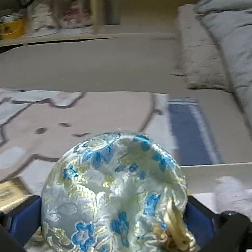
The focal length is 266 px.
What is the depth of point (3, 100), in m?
0.647
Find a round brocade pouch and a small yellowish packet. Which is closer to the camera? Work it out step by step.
Round brocade pouch: pixel (112, 204), depth ≈ 12.2 cm
Small yellowish packet: pixel (6, 193), depth ≈ 36.0 cm
Depths: 12.2 < 36.0
Closer: round brocade pouch
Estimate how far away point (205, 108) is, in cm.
62.6
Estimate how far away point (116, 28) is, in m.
1.187
